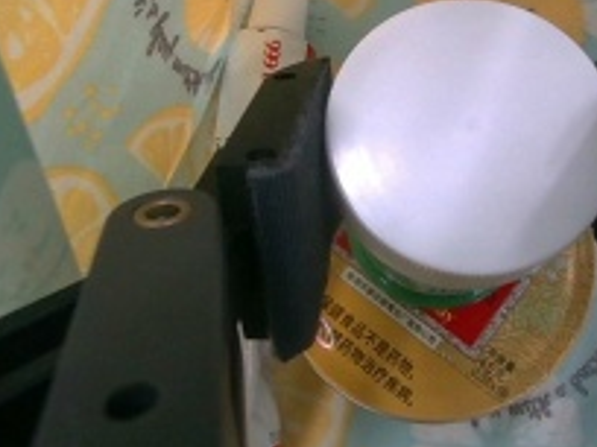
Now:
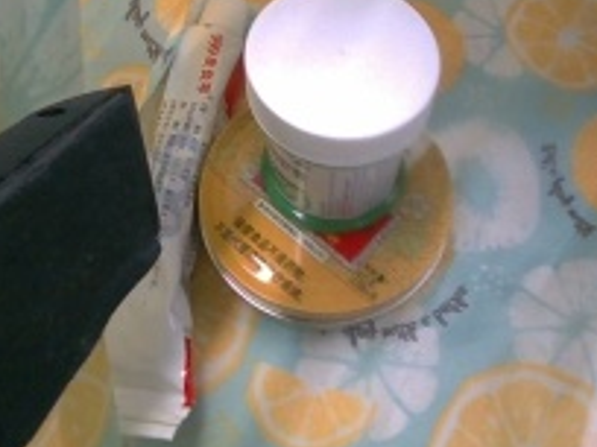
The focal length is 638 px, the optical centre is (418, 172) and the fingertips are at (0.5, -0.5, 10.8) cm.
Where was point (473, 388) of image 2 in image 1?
out of view
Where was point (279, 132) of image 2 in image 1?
[396, 261]
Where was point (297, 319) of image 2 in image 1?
[407, 420]
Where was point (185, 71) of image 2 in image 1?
[240, 89]
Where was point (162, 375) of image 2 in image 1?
out of view
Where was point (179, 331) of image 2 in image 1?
[266, 442]
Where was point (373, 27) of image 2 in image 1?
[501, 72]
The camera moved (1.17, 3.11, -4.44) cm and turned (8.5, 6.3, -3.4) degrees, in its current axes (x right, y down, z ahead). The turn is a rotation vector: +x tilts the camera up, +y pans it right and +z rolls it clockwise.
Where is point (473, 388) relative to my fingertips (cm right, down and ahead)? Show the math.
Same point in image 1: out of view, so can't triangulate
Depth by eye ≈ 18.0 cm
Right of the camera = (x − centre x) × depth / focal length = (473 − 418) × 18.0 / 638 = 1.6 cm
Down from the camera = (y − centre y) × depth / focal length = (388 − 172) × 18.0 / 638 = 6.1 cm
From the fingertips = (right, down, depth) − fingertips = (1.6, 6.1, 18.0) − (0.5, -0.5, 10.8) = (1.1, 6.6, 7.2) cm
Between the fingers? no
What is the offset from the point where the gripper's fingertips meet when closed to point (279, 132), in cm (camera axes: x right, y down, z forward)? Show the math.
Same point in image 1: (396, 261)
Lens distortion: small
With the camera's turn undone = (396, 261) rotated by (-8.5, -6.3, 3.4) degrees = (315, 358)
Disparity in y = 358 − 132 = 226 px
Pixels from centre = 358 − 172 = 186 px
Depth = (focal length × move down − pixels from centre × move ahead) / disparity = (638 × 3.11 − 186 × (-4.44)) / 226 = (1984.18 − (-825.84)) / 226 = 2810.02 / 226 = 12.4 cm
Right of the camera = (x − centre x) × depth / focal length = (279 − 418) × 12.4 / 638 = -2.7 cm
Down from the camera = (y − centre y) × depth / focal length = (132 − 172) × 12.4 / 638 = -0.8 cm
From the fingertips = (right, down, depth) − fingertips = (-2.7, -0.8, 12.4) − (0.5, -0.5, 10.8) = (-3.2, -0.3, 1.6) cm
Between the fingers? no
